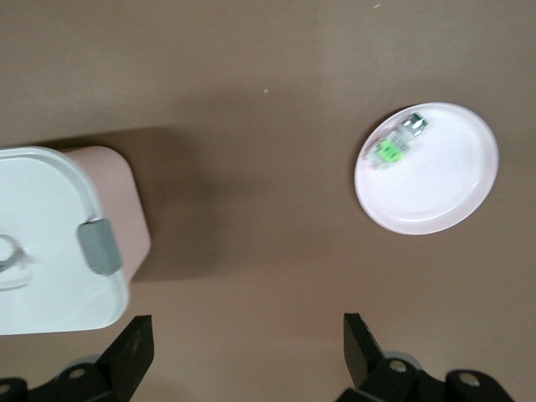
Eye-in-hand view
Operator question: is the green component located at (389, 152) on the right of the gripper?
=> Yes.
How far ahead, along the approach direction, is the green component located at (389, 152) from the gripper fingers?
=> 0.269 m.
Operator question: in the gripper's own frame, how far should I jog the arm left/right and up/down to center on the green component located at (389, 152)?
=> 0.170 m right; 0.094 m up.
